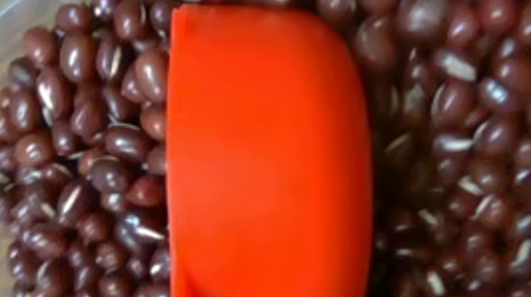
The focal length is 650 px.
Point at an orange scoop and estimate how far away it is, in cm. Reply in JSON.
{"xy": [268, 124], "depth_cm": 9.5}
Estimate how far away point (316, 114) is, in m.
0.10
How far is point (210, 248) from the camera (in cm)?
9.4
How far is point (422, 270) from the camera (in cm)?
11.0
